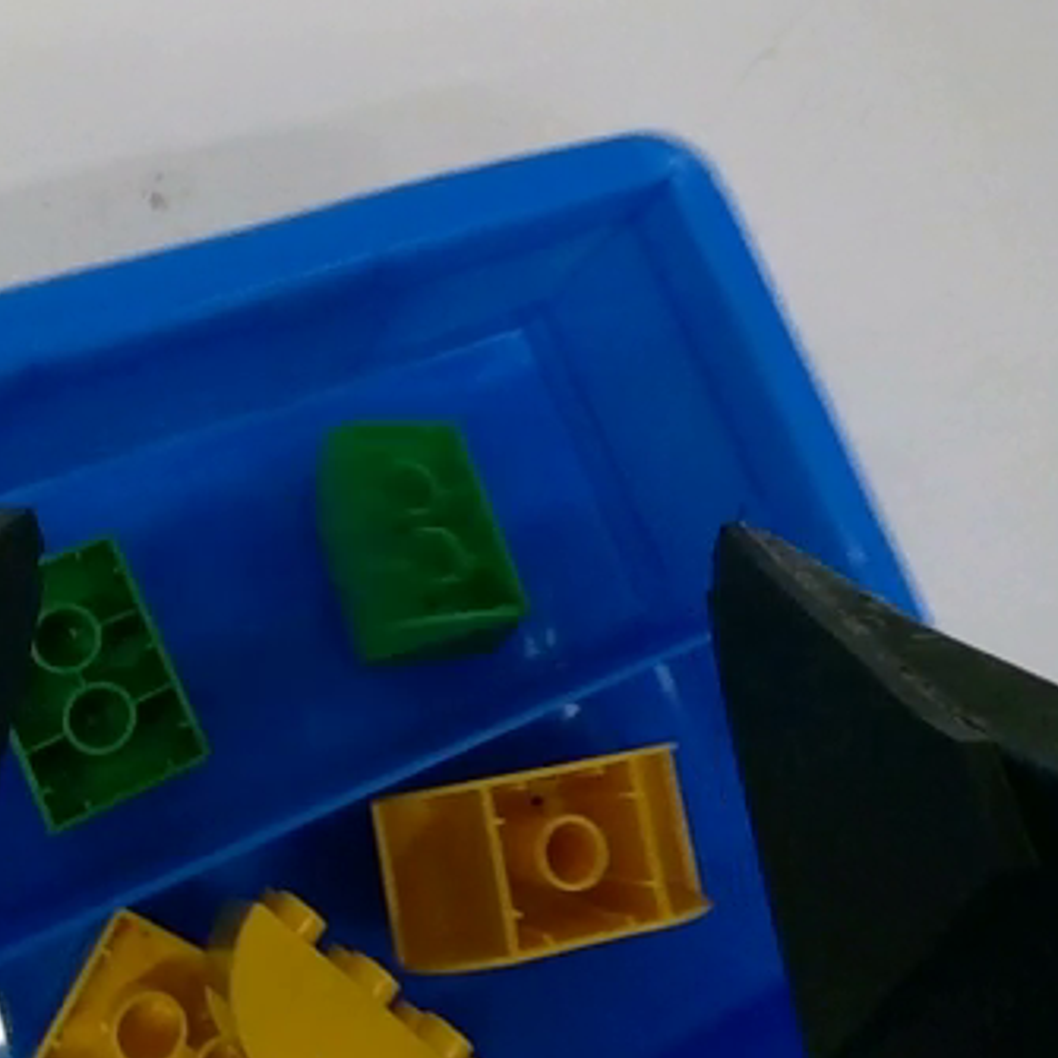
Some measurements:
With the gripper opened to 2 centimeters, will the green lego at pixel (427, 582) fit between the fingers?
[a] Yes
[b] No
=> [b]
Range to the green lego at pixel (427, 582)?
[a] 25 centimeters
[b] 12 centimeters
=> [a]
